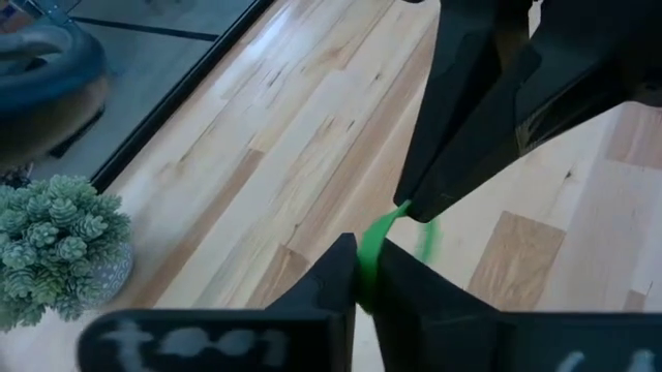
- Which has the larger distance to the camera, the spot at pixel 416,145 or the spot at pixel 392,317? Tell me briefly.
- the spot at pixel 416,145
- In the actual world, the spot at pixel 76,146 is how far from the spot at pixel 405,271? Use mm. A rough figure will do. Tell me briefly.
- ~2945 millimeters
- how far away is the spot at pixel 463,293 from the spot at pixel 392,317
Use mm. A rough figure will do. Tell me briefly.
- Straight line: 18 millimeters.
